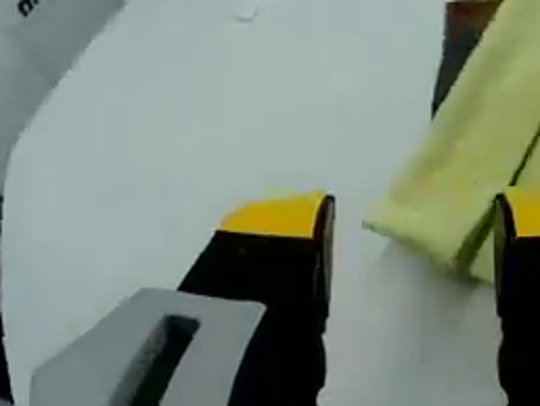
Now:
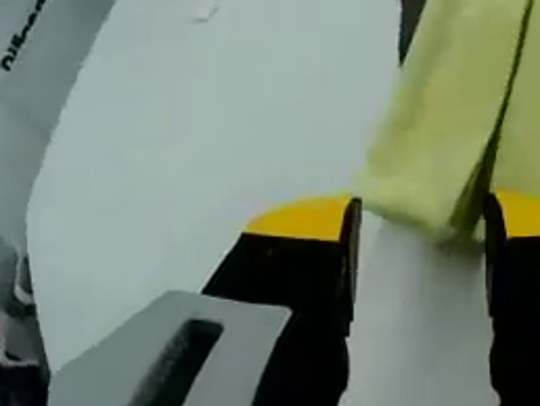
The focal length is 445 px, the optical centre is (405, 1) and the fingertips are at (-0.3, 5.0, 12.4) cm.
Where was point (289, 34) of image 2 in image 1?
[328, 56]
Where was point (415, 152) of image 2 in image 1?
[435, 192]
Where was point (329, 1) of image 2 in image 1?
[373, 34]
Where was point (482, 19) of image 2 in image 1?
[517, 87]
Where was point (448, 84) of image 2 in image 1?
[475, 136]
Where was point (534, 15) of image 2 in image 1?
out of view
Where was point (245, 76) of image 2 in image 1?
[276, 85]
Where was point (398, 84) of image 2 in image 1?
[429, 130]
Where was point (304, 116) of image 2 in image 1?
[328, 134]
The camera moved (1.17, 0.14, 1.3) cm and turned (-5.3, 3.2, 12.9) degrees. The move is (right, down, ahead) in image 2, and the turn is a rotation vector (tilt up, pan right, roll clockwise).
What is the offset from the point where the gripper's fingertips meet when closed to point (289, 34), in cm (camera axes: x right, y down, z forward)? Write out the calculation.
Same point in image 1: (328, 56)
Lens distortion: too large to triangulate
Estimated depth ≈ 25.8 cm
Right of the camera ≈ -6.9 cm
Down from the camera ≈ 2.0 cm
From the fingertips = (right, down, depth) - fingertips = (-6.9, 2.0, 25.8) - (-0.3, 5.0, 12.4) = (-6.6, -3.0, 13.4) cm
If I closed now, would that point be between the fingertips? no
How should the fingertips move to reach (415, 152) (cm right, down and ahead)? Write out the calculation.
Same point in image 1: (435, 192)
Lens distortion: too large to triangulate
Estimated depth ≈ 14.7 cm
Right of the camera ≈ 0.3 cm
Down from the camera ≈ 5.2 cm
From the fingertips = (right, down, depth) - fingertips = (0.3, 5.2, 14.7) - (-0.3, 5.0, 12.4) = (0.6, 0.2, 2.3) cm
If I closed now, would that point be between the fingertips? no
